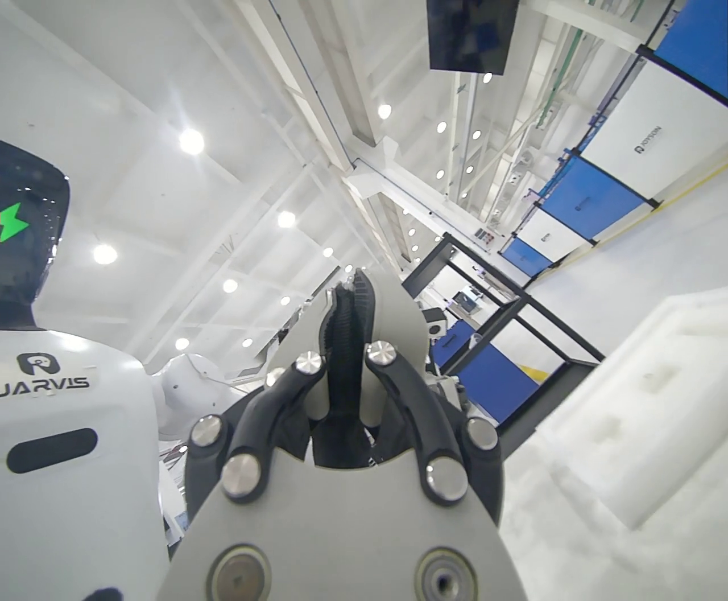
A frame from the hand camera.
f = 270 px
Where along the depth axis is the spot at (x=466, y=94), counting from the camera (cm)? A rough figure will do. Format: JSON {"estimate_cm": 464}
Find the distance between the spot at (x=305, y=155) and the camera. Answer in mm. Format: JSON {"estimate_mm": 4573}
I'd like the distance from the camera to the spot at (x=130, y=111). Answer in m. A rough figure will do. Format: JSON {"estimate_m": 2.80}
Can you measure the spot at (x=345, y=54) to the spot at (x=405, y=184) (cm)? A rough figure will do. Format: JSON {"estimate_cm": 202}
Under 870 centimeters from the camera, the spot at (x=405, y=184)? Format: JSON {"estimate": true}
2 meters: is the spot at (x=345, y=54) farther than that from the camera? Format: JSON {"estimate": true}
